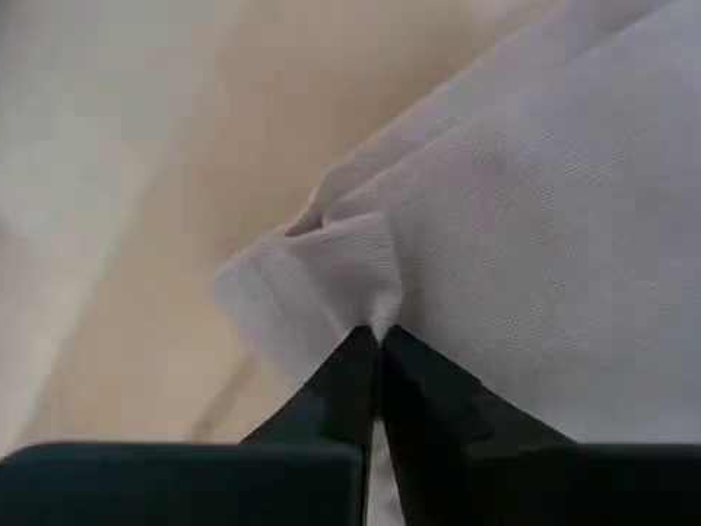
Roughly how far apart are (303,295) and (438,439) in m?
0.057

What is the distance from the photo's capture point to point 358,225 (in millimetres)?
108

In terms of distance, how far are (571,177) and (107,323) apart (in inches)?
4.80

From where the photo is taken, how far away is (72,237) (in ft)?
0.399

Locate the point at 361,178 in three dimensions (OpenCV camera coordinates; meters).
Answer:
(0.002, -0.019, 0.107)

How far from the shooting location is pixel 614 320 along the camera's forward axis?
107 millimetres

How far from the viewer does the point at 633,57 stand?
94 mm

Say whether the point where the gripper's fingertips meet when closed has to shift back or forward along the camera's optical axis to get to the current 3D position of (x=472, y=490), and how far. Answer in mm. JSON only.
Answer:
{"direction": "back", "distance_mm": 55}

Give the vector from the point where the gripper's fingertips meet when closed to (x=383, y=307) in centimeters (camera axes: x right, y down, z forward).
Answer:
(0.1, -1.0, 0.1)

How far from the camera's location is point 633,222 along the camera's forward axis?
0.102 meters

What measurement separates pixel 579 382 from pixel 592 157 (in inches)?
2.04

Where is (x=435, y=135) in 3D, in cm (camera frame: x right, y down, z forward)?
(1.8, -2.7, 10.3)

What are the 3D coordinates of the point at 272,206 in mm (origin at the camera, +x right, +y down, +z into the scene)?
(-19, -13, 112)

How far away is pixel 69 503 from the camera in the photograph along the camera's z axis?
34 mm

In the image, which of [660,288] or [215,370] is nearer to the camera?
[660,288]

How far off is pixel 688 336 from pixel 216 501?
11.1 cm

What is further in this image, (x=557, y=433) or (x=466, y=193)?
(x=466, y=193)

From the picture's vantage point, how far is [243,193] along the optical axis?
0.112 meters

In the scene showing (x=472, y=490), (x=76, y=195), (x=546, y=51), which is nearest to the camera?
(x=472, y=490)

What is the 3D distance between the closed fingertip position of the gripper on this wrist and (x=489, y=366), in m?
0.027

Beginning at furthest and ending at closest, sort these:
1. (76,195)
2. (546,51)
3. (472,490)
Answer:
(76,195), (546,51), (472,490)

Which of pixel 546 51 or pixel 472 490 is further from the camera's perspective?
pixel 546 51

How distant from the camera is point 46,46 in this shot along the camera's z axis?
10.8 cm

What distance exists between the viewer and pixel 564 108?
0.097m

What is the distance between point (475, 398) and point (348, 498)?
40 mm

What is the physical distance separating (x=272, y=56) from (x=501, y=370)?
89mm

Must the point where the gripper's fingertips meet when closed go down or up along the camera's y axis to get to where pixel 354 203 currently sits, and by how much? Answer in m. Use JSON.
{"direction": "up", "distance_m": 0.034}
